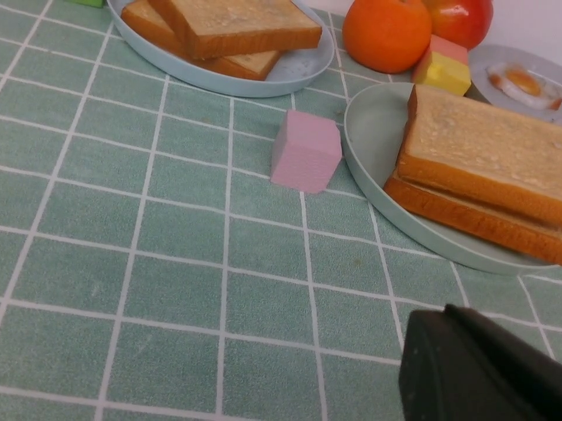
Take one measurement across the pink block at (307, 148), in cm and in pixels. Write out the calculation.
Actual span: about 4.6 cm
Edge pixels: (296, 189), (317, 116)
Span in the image = sqrt((317 - 296)^2 + (189 - 116)^2) = 76 px
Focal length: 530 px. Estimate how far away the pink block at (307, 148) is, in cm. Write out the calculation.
Distance = focal length * actual span / span in the image = 530 * 4.6 / 76 = 32.1 cm
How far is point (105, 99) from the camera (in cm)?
34.6
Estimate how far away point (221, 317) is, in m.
0.253
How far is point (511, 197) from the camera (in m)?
0.309
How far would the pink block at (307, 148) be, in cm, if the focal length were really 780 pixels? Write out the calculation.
Distance = focal length * actual span / span in the image = 780 * 4.6 / 76 = 47.2 cm
